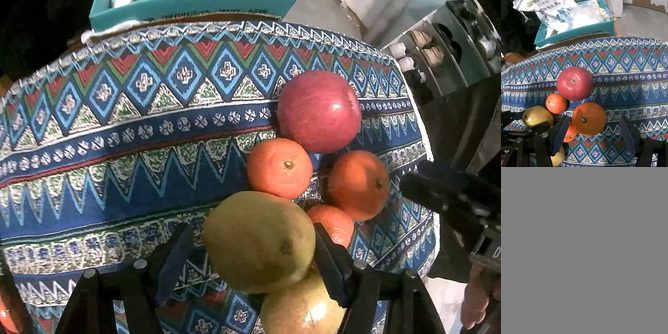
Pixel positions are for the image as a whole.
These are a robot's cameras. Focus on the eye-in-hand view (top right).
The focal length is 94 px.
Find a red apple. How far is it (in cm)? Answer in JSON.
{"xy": [575, 83], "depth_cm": 15.9}
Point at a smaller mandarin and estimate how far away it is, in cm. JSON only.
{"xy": [570, 133], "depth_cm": 16.3}
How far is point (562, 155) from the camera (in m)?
0.153
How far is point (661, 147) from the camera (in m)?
0.056
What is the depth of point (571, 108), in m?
0.210
